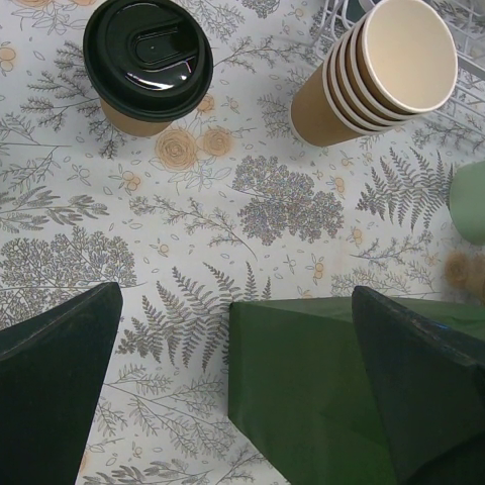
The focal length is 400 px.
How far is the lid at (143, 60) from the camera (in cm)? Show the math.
Actual size ≈ 8.6 cm
Opposite edges: (85, 60), (211, 60)
Apparent size = 211 - 85 = 126 px
Distance from the camera = focal length × actual size / apparent size = 400 × 8.6 / 126 = 27.3 cm
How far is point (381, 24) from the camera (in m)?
0.281
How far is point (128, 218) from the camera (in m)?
0.352
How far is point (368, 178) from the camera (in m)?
0.445
